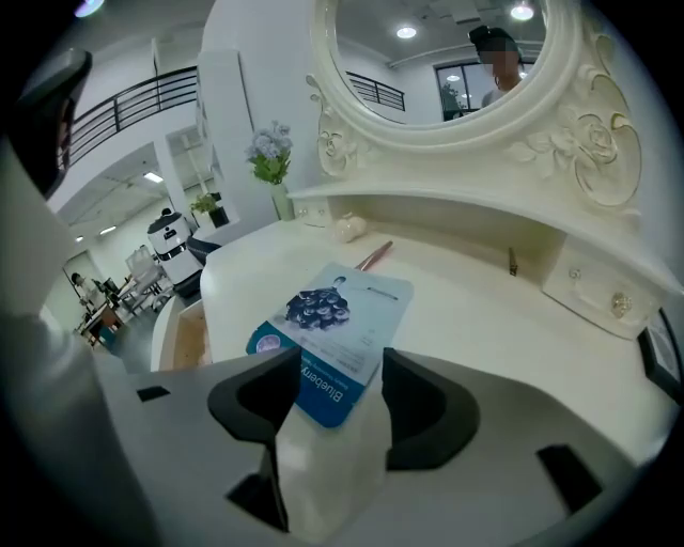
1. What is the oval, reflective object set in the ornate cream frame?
A mirror.
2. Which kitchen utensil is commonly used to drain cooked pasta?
A colander.
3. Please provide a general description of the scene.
A gripper is positioned over a cream-coloured dressing table with ornate carved decoration, on which a flat blue packet and several small items rest. Flowers stand in a green vase towards the left of the table. Behind it is a bright indoor space with an upper-level railing, furniture and a person in the distance.
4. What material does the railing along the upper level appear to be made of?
The railing appears to be made of dark metal.
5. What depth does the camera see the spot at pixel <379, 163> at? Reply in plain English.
Maybe 31.0 cm.
